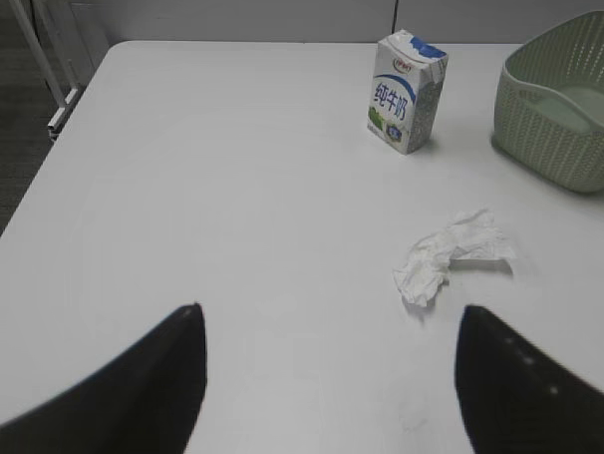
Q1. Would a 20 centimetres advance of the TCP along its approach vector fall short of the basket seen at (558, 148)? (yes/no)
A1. Yes.

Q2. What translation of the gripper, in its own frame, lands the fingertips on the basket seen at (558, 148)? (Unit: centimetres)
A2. Right: 21.9 centimetres, down: 3.4 centimetres, forward: 35.7 centimetres.

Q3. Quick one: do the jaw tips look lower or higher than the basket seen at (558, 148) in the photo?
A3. Lower.

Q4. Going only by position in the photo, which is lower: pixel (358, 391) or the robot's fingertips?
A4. Pixel (358, 391).

